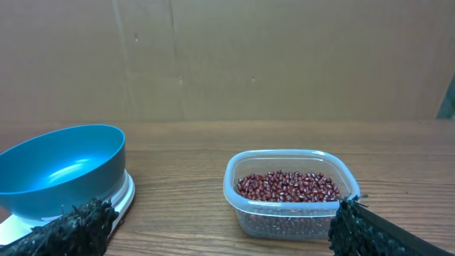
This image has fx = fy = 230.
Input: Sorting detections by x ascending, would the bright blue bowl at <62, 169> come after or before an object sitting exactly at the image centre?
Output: Before
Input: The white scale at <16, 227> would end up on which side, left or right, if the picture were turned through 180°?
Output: Right
